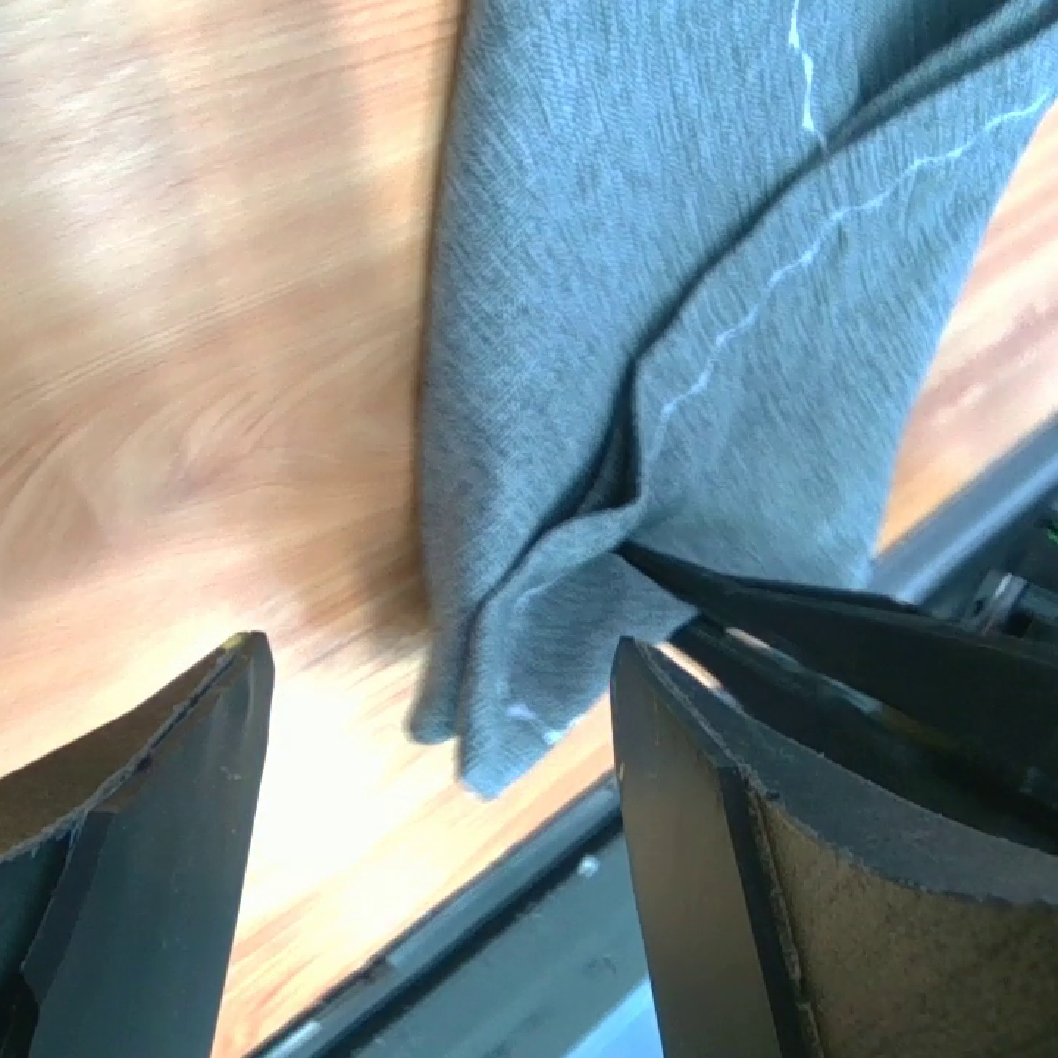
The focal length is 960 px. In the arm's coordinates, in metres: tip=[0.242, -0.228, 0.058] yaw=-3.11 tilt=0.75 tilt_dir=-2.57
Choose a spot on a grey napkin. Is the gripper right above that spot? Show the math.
Grey napkin: at (729, 163)
Spot straight below the gripper: (270, 526)
Gap right in the picture: about 0.123 m
Gap up in the picture: about 0.056 m
Picture right, in the arm's axes = (cos(yaw), sin(yaw)) = (cos(-3.11), sin(-3.11)) = (-1.000, -0.032)
Picture up, in the arm's axes = (-sin(yaw), cos(yaw)) = (0.032, -1.000)
Move = gap right * picture right + gap up * picture up = 0.123 * (-1.000, -0.032) + 0.056 * (0.032, -1.000) = (-0.121, -0.060) m
New position = tip + move = (0.242, -0.228) + (-0.121, -0.060) = (0.121, -0.288) m
Distance to move = sqrt((-0.121)^2 + (-0.060)^2) = 0.135 m
Lined up (within 0.02 m)? 0.135 >= 0.02, so no
